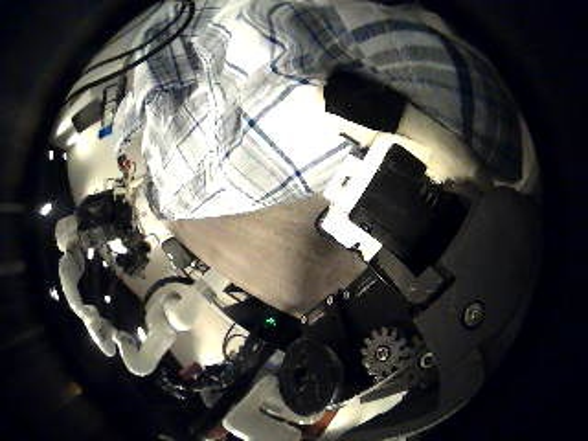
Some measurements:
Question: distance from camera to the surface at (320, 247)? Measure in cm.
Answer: 12.6

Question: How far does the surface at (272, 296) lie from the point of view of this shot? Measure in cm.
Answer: 25.6

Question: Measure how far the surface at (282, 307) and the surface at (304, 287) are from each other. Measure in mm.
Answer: 142

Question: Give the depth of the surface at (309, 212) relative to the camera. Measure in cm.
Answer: 11.2

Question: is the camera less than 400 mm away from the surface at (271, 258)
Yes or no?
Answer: yes

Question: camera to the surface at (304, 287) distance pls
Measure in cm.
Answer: 17.8

